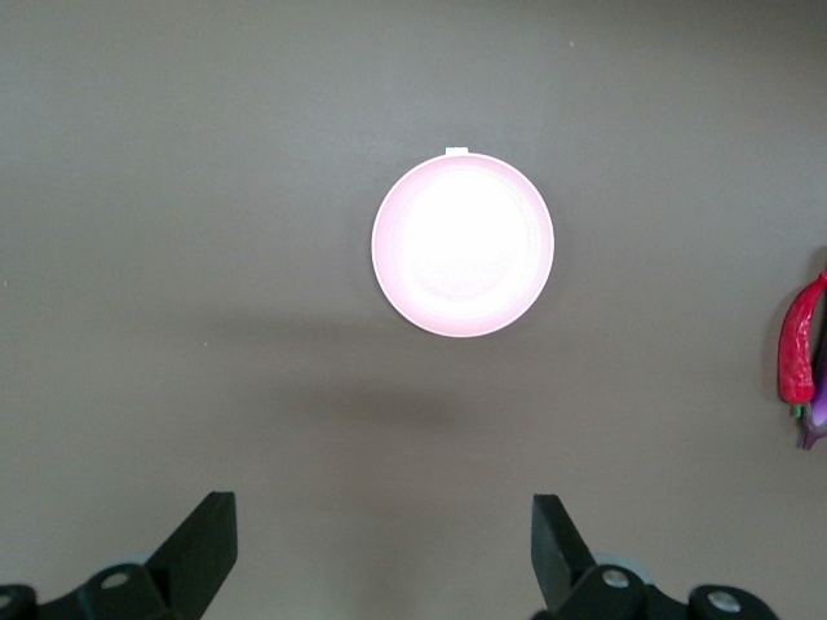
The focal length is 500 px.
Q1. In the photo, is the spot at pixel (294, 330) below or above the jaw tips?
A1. In the photo, the spot at pixel (294, 330) is above the jaw tips.

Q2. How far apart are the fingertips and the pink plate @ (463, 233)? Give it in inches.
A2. My estimate: 16.7 inches.

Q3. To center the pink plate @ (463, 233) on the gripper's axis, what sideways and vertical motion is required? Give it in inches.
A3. Shift 2.4 inches to the right and 4.7 inches up.

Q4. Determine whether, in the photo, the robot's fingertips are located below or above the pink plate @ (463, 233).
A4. The robot's fingertips appear below the pink plate @ (463, 233) in the photo.

